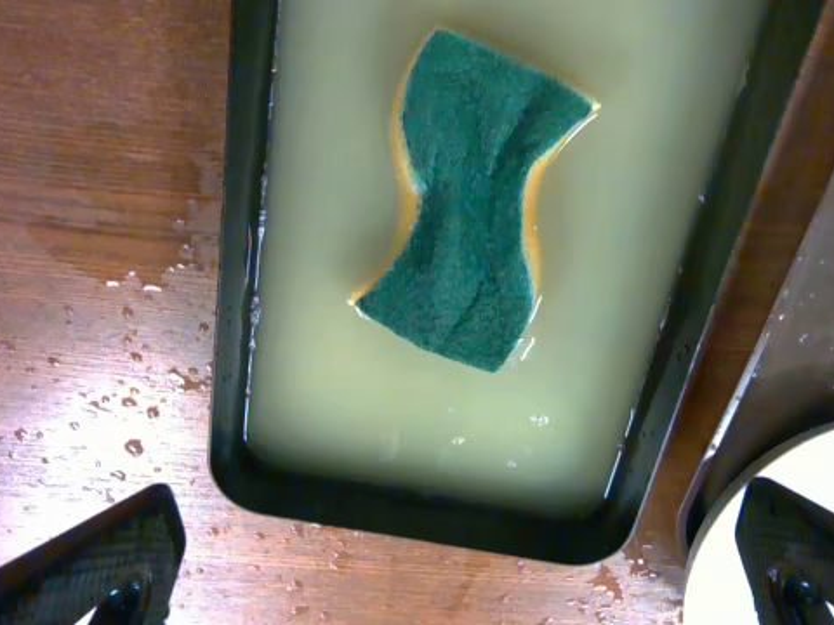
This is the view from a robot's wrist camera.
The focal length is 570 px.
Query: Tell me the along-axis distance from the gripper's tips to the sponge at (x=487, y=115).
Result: 0.159 m
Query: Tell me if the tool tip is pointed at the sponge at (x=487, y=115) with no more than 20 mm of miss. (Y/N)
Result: N
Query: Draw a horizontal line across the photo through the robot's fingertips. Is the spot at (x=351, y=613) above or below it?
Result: below
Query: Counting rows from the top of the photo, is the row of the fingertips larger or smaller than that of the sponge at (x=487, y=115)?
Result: larger
